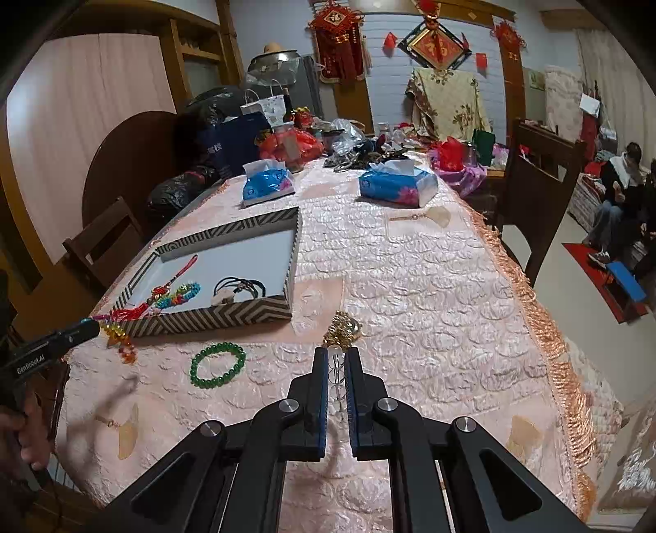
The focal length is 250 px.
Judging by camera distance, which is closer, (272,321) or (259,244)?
(272,321)

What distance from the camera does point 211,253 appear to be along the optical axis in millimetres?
431

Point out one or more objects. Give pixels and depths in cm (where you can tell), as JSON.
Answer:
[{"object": "striped tray", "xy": [213, 318], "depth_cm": 26.8}, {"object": "clear bead bracelet", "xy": [336, 369]}]

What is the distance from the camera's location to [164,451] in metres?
0.17

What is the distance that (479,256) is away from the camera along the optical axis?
0.29 m

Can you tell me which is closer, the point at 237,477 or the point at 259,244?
the point at 237,477

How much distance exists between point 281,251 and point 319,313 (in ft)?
0.49

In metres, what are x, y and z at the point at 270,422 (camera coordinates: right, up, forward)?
(-0.018, -0.039, 0.067)

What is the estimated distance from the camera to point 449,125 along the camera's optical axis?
2.15 m

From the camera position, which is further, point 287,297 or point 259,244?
point 259,244

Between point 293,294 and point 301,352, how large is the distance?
8.7cm

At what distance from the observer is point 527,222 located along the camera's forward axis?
63.7 cm

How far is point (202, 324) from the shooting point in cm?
27.6

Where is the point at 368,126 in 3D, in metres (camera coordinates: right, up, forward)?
(0.424, 1.820, 2.351)

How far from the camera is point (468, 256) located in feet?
0.98

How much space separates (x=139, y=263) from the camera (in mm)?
507

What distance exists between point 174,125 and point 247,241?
1.49 m

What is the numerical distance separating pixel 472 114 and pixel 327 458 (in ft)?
10.63
